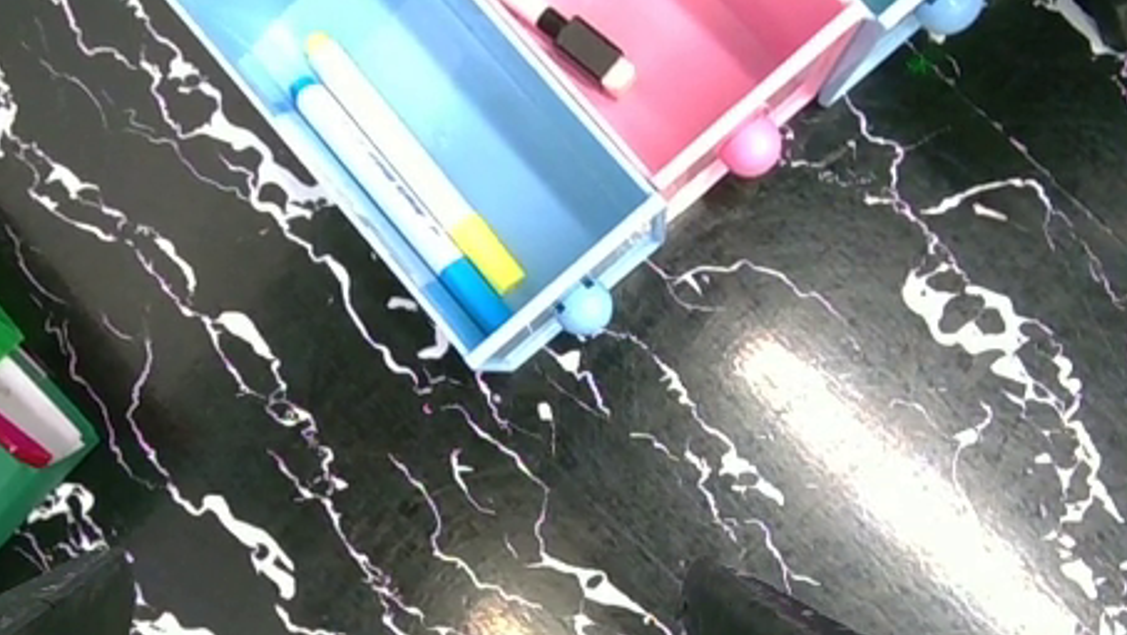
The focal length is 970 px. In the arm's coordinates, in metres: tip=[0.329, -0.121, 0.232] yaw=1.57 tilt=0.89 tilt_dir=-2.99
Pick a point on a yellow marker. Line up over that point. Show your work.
Yellow marker: at (337, 70)
Where the gripper would land: (526, 507)
Offset right in the picture ≈ -0.070 m
Offset up in the picture ≈ 0.164 m
Picture right, in the arm's axes = (cos(yaw), sin(yaw)) = (cos(1.57), sin(1.57)) = (0.001, 1.000)
Picture up, in the arm's axes = (-sin(yaw), cos(yaw)) = (-1.000, 0.001)
Move = offset right × picture right + offset up × picture up = -0.070 × (0.001, 1.000) + 0.164 × (-1.000, 0.001) = (-0.164, -0.070) m
New position = tip + move = (0.329, -0.121) + (-0.164, -0.070) = (0.165, -0.191) m
Distance to move = √((-0.164)² + (-0.070)²) = 0.178 m
Lined up before moving (within 0.02 m)? 0.178 ≥ 0.02, so no
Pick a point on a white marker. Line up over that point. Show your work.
White marker: at (327, 118)
Where the gripper would land: (526, 507)
Offset right in the picture ≈ -0.074 m
Offset up in the picture ≈ 0.146 m
Picture right, in the arm's axes = (cos(yaw), sin(yaw)) = (cos(1.57), sin(1.57)) = (0.001, 1.000)
Picture up, in the arm's axes = (-sin(yaw), cos(yaw)) = (-1.000, 0.001)
Move = offset right × picture right + offset up × picture up = -0.074 × (0.001, 1.000) + 0.146 × (-1.000, 0.001) = (-0.146, -0.074) m
New position = tip + move = (0.329, -0.121) + (-0.146, -0.074) = (0.183, -0.195) m
Distance to move = √((-0.146)² + (-0.074)²) = 0.164 m
Lined up before moving (within 0.02 m)? 0.164 ≥ 0.02, so no
